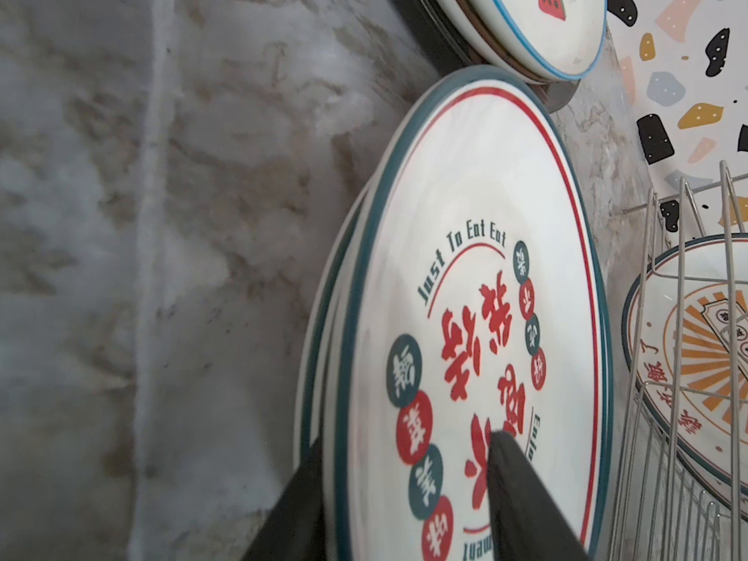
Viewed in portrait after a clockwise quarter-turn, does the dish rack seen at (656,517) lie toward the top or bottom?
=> bottom
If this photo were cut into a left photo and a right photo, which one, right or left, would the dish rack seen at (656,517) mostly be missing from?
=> left
